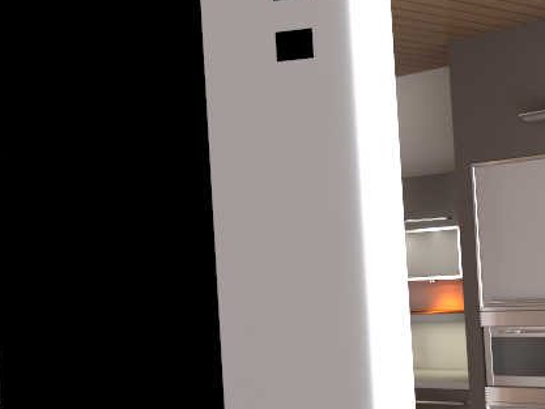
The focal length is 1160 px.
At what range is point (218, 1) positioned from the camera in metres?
2.31

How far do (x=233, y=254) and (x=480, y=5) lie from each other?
3262 millimetres

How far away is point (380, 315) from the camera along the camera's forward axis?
8.32ft

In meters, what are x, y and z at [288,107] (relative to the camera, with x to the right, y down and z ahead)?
(0.03, -0.20, 2.41)

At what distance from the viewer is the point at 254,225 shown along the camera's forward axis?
7.61 feet

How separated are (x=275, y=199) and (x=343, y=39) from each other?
0.41 meters

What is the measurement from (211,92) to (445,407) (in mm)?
4177

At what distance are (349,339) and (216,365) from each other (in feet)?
1.18

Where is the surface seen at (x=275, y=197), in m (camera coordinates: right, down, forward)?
(0.01, -0.01, 2.36)

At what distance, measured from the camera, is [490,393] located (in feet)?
19.1

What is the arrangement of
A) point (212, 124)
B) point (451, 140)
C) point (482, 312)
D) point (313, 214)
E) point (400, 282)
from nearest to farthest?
point (212, 124), point (313, 214), point (400, 282), point (482, 312), point (451, 140)

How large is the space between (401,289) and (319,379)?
0.35 meters

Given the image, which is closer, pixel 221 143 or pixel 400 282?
pixel 221 143

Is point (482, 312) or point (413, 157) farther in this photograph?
point (413, 157)

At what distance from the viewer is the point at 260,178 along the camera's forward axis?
2.34 metres

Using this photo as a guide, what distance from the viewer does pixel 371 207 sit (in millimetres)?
2544

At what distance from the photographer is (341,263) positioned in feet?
8.11

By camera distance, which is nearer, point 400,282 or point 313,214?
point 313,214

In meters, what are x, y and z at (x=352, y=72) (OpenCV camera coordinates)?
(0.17, -0.29, 2.54)

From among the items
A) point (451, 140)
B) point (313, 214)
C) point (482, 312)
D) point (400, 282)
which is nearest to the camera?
point (313, 214)

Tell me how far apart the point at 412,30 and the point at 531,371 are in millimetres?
1793

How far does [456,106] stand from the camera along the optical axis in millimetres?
5992

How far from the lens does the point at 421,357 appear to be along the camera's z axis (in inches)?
275
